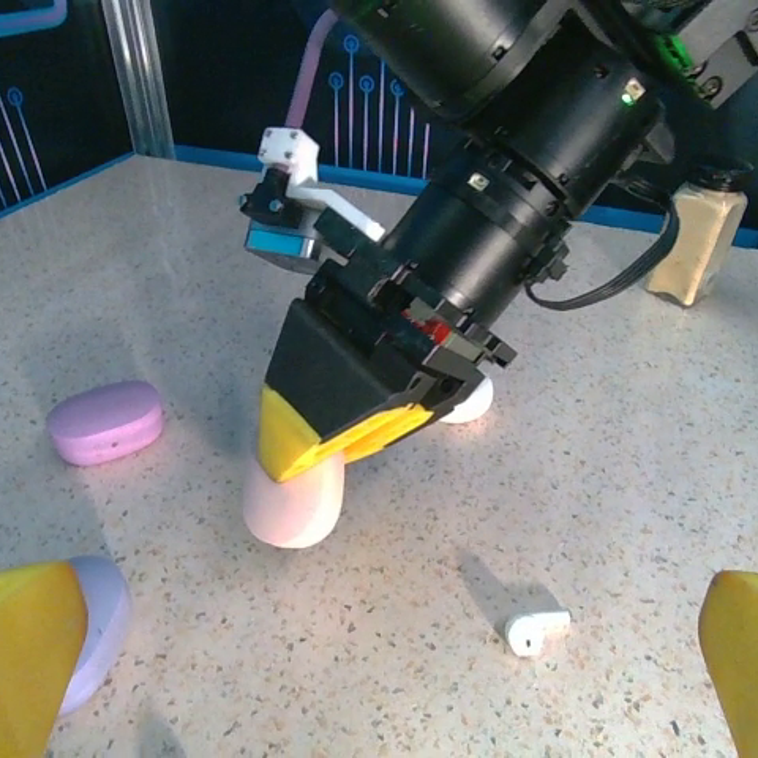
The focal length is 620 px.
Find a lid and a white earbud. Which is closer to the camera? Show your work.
Lid: at (724, 174), depth ≈ 42.4 cm
White earbud: at (528, 630), depth ≈ 25.2 cm
Comparison: 25.2 < 42.4
Closer to the camera: white earbud
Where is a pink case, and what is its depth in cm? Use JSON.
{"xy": [109, 422], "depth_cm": 32.3}
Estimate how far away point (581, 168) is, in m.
0.217
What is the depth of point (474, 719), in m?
0.232
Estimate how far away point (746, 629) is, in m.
0.078
